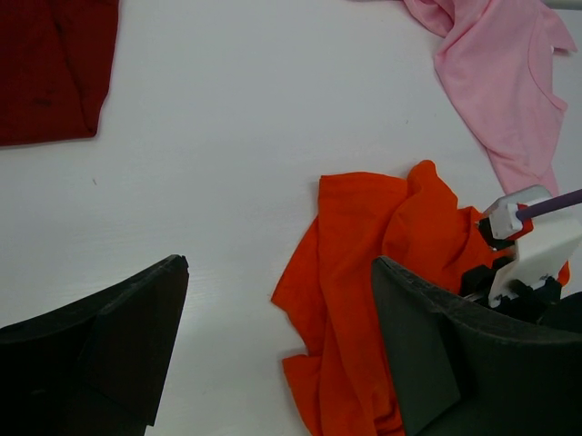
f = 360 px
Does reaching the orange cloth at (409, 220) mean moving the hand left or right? right
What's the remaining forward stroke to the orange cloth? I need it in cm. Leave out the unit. 15.8
